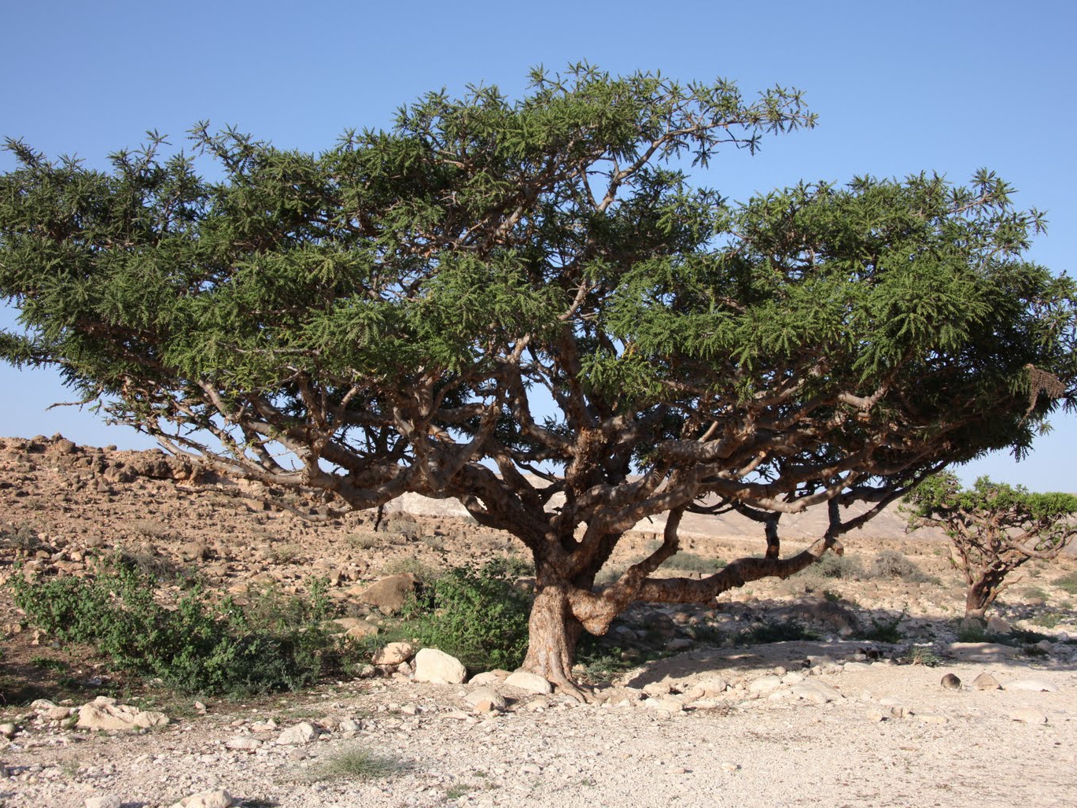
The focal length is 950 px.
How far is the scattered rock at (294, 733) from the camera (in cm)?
804.7
